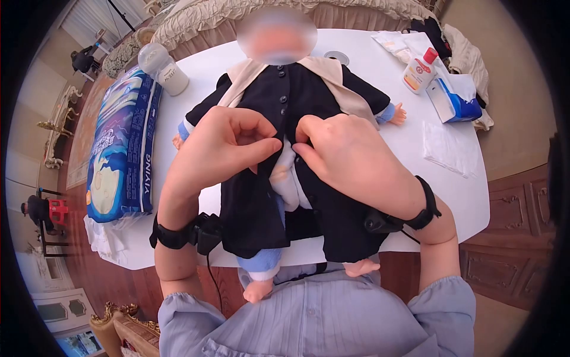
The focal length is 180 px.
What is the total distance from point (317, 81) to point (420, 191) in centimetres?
19.8

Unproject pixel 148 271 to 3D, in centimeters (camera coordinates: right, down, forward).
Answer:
(-32.0, 21.3, 29.4)

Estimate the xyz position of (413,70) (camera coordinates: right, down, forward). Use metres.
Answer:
(0.277, -0.235, 0.266)

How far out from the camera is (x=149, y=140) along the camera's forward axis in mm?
316

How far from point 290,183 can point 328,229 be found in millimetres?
77

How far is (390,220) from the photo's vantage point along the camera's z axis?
18.9 cm

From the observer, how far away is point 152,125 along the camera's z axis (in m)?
0.33

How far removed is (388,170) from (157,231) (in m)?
0.25

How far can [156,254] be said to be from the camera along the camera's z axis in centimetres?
20.6

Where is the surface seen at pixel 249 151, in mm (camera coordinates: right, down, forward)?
(-32, -26, 163)

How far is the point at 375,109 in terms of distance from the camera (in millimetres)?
266

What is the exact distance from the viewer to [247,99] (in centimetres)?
24.0

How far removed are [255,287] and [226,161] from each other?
195 mm

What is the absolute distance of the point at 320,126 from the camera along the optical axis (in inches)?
5.98

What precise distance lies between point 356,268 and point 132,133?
0.48 meters

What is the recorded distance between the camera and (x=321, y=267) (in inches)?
13.80

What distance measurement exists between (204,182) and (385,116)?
0.995 ft

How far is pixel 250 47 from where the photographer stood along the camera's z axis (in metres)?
0.25
